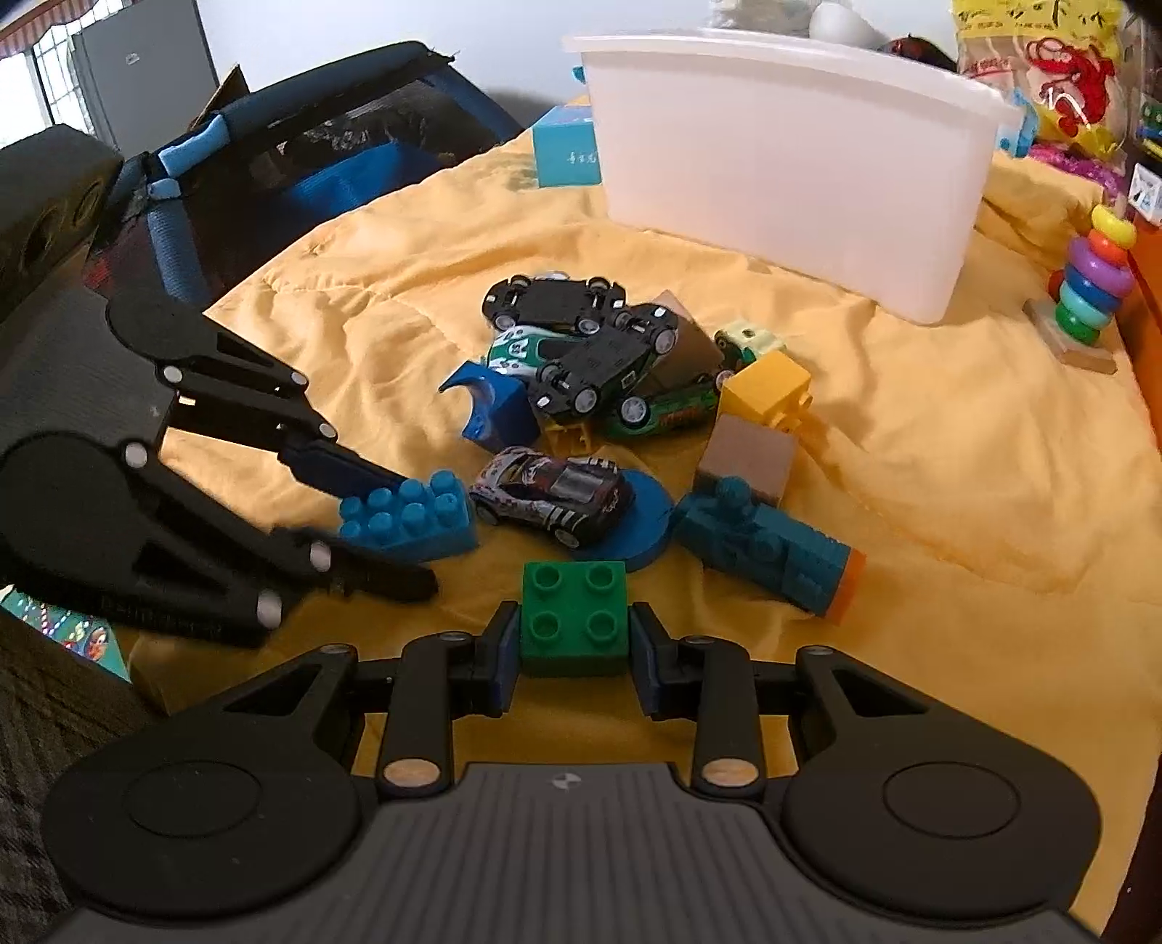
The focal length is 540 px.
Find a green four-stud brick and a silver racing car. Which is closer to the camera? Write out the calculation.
Green four-stud brick: at (574, 614), depth ≈ 13.9 cm
Silver racing car: at (553, 494), depth ≈ 17.3 cm
Depths: 13.9 < 17.3
Closer: green four-stud brick
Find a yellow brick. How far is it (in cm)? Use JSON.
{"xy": [767, 389], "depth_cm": 18.0}
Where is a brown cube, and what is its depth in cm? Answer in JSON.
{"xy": [749, 458], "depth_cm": 16.8}
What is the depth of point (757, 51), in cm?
18.4
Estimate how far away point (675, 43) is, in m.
0.205
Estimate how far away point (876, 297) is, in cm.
25.5
